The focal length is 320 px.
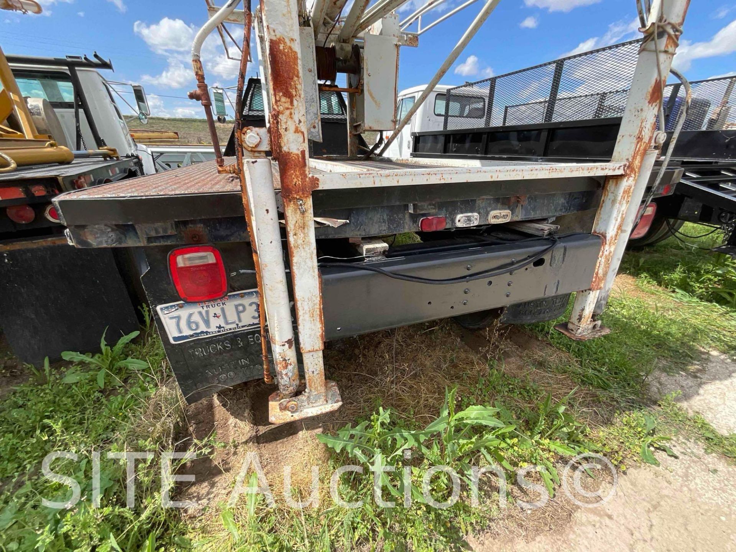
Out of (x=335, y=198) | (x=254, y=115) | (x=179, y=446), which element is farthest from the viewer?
(x=254, y=115)

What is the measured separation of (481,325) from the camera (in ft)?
7.88

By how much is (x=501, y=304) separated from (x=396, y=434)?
0.83 m

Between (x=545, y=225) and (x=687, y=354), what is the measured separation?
6.20 feet

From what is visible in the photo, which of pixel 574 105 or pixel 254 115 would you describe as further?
pixel 254 115

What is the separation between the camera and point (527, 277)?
5.51 feet

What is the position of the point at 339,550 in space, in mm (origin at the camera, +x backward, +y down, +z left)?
(-1331, 1126, 117)

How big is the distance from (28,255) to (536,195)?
3.07 meters

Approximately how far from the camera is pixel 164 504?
144 cm

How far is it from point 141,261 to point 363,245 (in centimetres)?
104

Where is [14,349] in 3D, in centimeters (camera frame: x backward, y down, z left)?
(-222, 50, 242)

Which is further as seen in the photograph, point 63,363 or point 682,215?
point 682,215

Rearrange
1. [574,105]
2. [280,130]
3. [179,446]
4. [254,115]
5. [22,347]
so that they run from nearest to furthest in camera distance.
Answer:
[280,130]
[179,446]
[22,347]
[574,105]
[254,115]

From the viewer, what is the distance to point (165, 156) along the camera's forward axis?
314 inches

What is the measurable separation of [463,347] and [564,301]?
79 cm

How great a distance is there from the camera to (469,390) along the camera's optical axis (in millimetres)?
2107

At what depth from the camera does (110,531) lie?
4.27ft

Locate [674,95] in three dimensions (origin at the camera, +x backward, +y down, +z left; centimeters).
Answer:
(-316, -176, -298)

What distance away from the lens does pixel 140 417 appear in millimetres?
1840

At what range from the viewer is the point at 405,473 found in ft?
4.82

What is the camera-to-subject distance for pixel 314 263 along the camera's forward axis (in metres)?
1.25

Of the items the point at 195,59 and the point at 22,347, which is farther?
the point at 22,347

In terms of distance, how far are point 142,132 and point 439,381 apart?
14728mm
